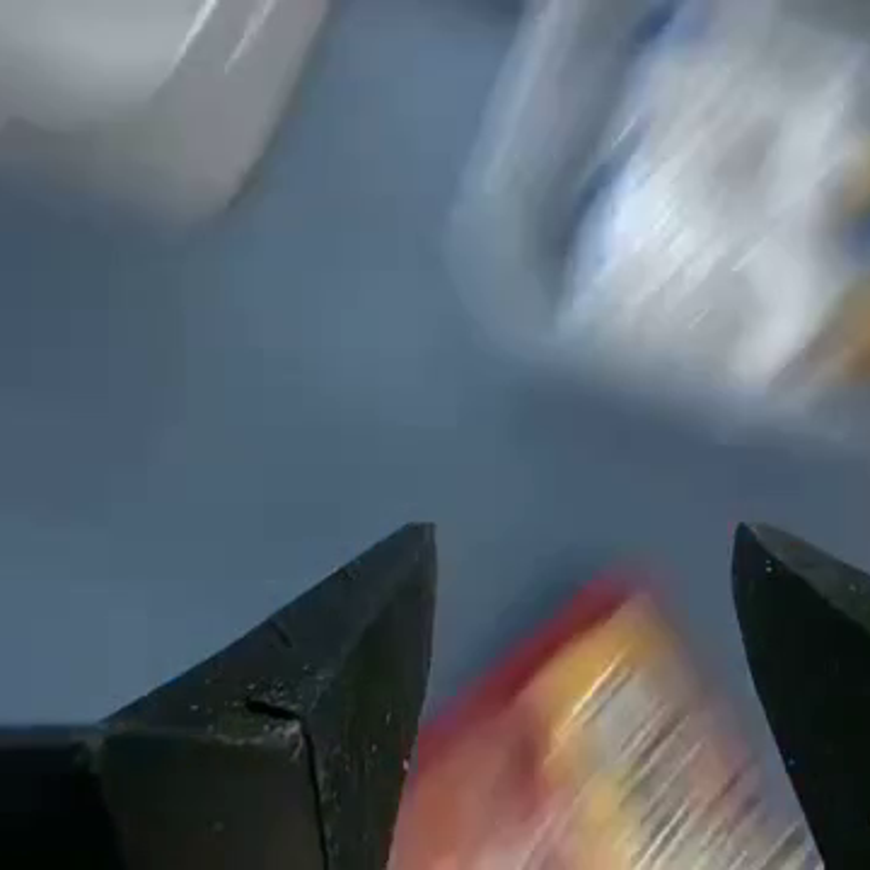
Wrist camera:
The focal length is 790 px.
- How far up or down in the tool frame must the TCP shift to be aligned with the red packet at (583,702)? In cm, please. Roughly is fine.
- 9 cm down.
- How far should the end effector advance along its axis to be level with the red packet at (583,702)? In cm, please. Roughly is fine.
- 9 cm.
